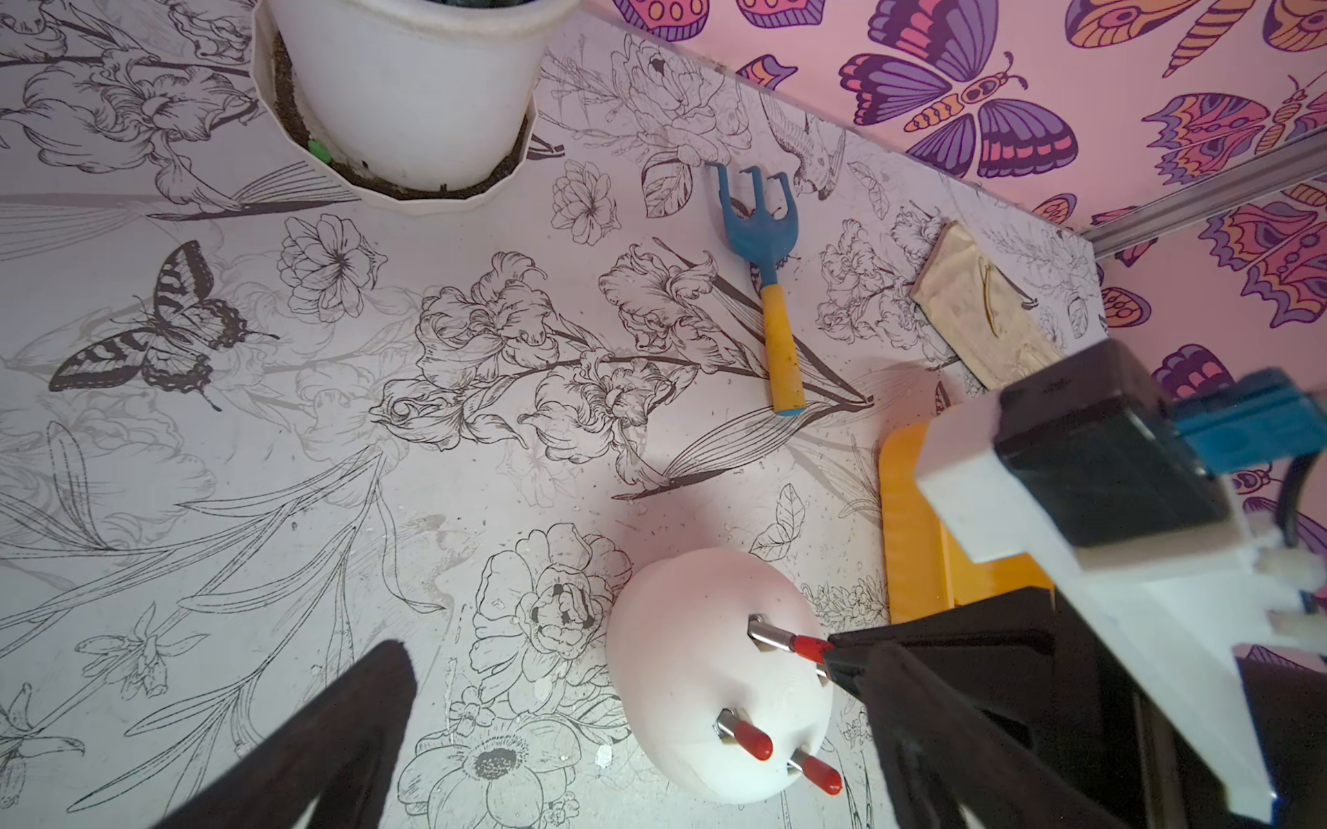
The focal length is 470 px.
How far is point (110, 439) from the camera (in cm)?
22.6
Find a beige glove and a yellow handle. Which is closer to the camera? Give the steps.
Beige glove: pixel (970, 300), depth ≈ 52.2 cm
Yellow handle: pixel (781, 349), depth ≈ 37.9 cm
Comparison: 37.9 < 52.2
Closer to the camera: yellow handle
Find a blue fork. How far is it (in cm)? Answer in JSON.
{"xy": [762, 237], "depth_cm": 39.3}
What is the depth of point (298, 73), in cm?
25.2
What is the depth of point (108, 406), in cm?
22.8
